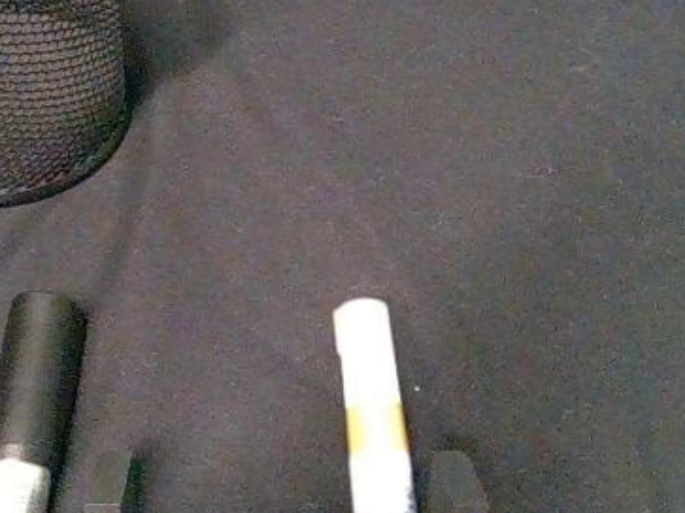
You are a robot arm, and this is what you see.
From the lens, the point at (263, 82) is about 262 millimeters away.
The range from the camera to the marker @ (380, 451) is 186 millimeters.
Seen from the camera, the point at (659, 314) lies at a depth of 235 millimeters.
